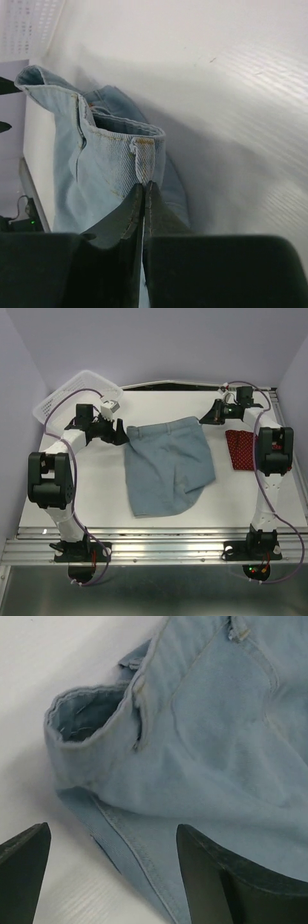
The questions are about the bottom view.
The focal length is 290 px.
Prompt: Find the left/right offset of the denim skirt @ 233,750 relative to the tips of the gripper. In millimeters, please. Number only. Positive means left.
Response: -109

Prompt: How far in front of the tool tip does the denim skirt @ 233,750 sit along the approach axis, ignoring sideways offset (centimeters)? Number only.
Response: 12.4

